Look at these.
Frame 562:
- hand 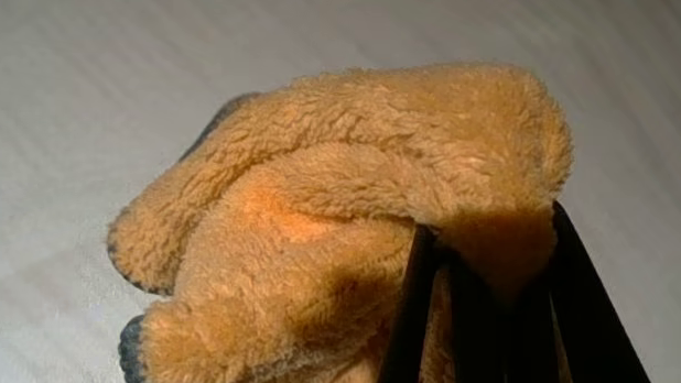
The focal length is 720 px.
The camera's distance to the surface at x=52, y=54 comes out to 271 millimetres.
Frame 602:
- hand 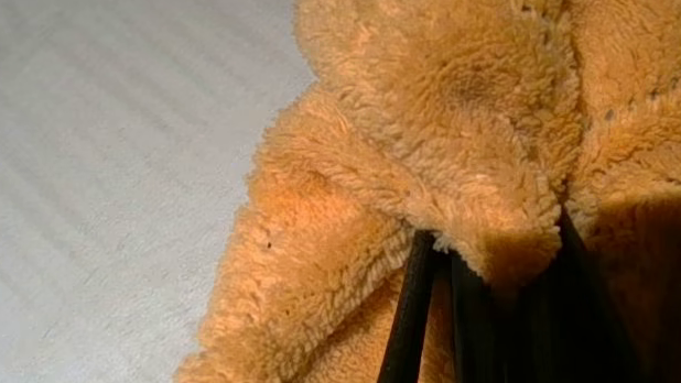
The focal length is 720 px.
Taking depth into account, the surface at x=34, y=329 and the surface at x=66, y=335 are 8 millimetres apart.
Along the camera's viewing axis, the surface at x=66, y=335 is 166 millimetres out.
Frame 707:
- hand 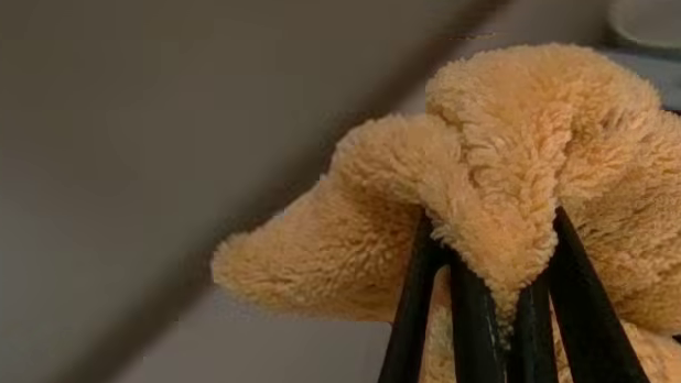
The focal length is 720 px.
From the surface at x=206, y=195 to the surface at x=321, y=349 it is 97 millimetres.
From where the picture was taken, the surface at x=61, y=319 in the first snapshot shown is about 245 millimetres away.
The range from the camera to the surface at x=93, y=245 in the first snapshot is 252 millimetres.
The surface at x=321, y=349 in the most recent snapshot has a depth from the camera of 350 millimetres.
